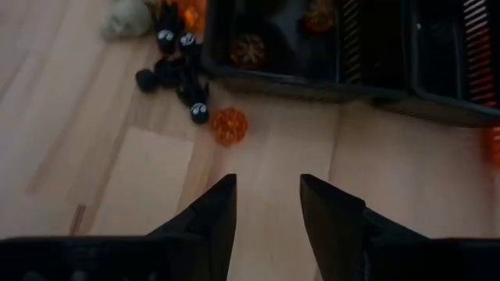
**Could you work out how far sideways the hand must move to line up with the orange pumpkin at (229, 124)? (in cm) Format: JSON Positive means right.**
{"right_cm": -2.5}

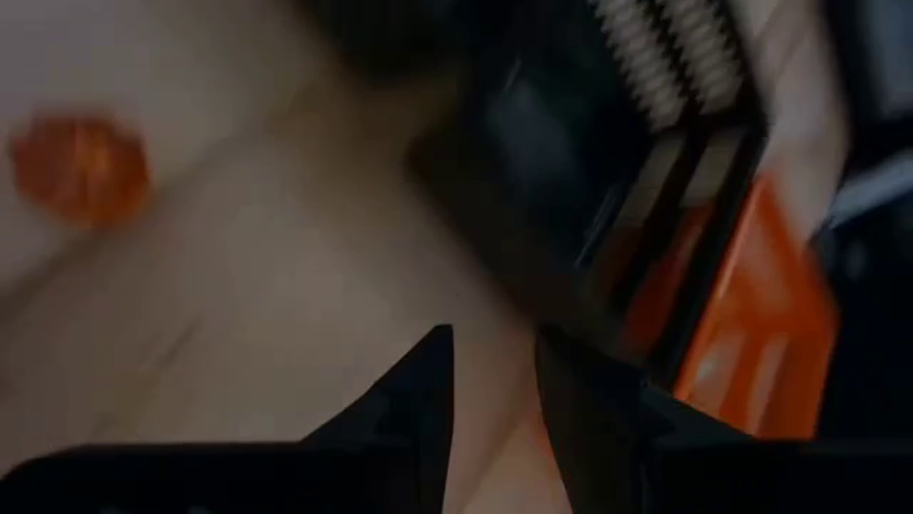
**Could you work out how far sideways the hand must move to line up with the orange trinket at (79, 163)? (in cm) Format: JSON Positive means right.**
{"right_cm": -9.1}

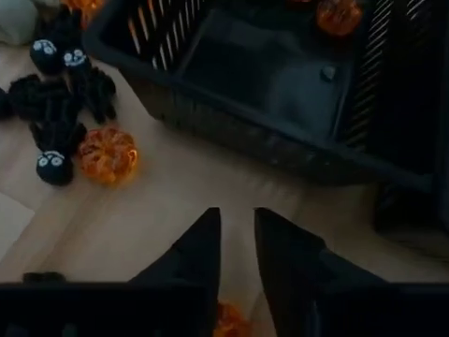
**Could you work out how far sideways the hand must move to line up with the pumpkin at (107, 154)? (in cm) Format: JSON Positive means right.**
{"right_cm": -5.4}

